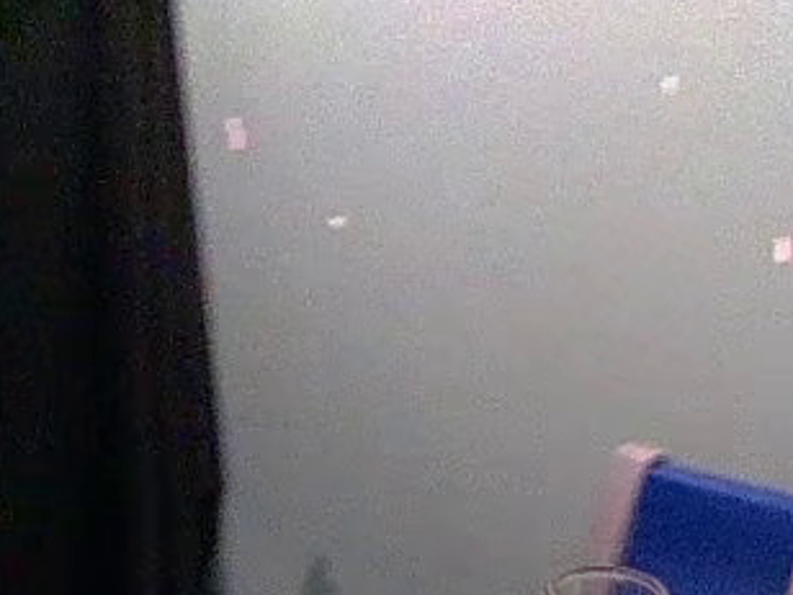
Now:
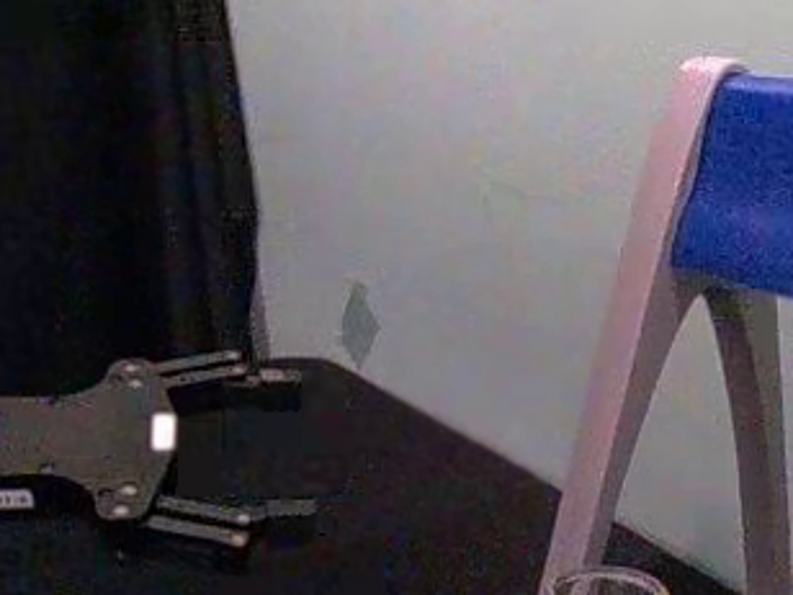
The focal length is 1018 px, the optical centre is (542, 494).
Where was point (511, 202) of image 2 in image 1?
[465, 504]
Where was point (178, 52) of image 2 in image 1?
[161, 347]
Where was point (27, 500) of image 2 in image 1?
out of view
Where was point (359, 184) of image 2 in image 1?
[324, 472]
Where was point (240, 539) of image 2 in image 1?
out of view
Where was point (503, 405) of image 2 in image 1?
out of view
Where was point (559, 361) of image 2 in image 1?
out of view
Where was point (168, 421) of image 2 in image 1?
out of view
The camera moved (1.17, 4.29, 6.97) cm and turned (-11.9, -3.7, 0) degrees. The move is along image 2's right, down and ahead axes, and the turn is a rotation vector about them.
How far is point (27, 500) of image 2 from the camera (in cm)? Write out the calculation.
Match in image 1: out of view, so can't triangulate
Depth ≈ 37.0 cm
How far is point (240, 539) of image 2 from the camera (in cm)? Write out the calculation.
Match in image 1: out of view, so can't triangulate
Depth ≈ 36.2 cm
